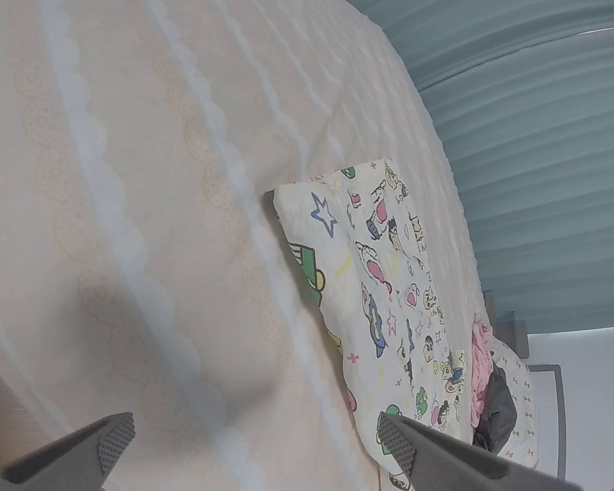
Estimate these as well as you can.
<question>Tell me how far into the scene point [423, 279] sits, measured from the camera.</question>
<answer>Around 40.0 cm.</answer>
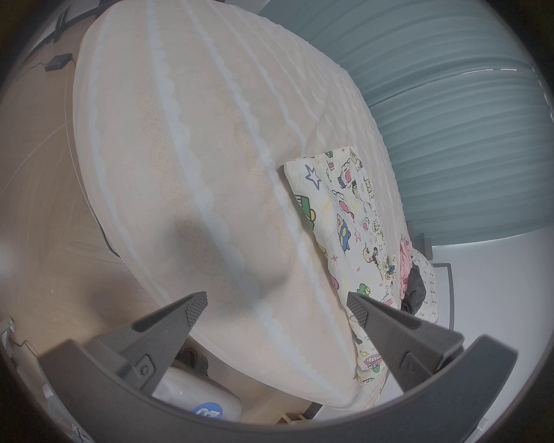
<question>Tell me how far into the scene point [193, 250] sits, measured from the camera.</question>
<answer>Around 10.3 cm.</answer>
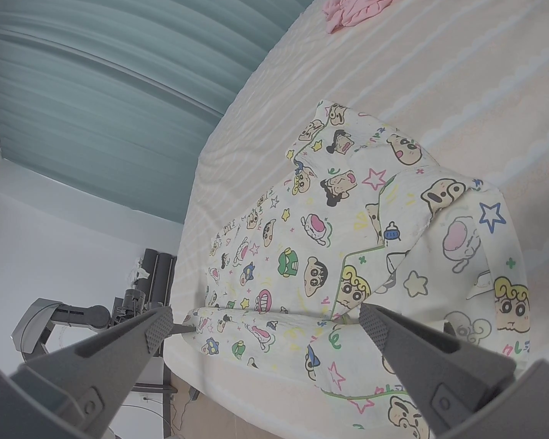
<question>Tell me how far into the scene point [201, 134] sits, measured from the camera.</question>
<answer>Around 151.8 cm.</answer>
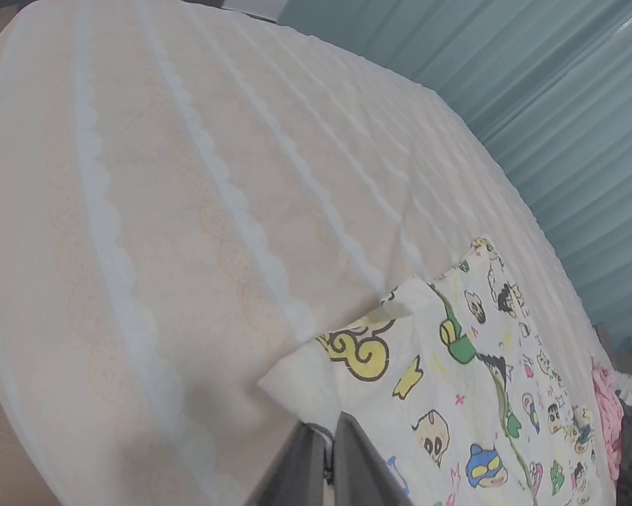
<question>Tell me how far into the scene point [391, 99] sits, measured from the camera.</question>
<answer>Around 54.1 cm.</answer>
